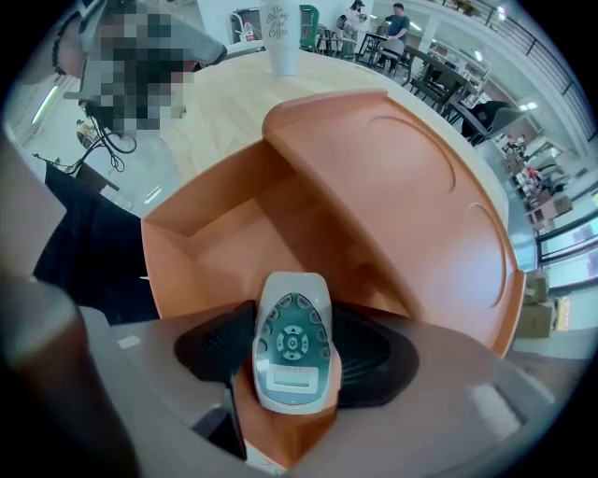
<question>Tell me the distance between the camera and pixel column 214, row 115.</question>
<answer>7.5 inches</answer>
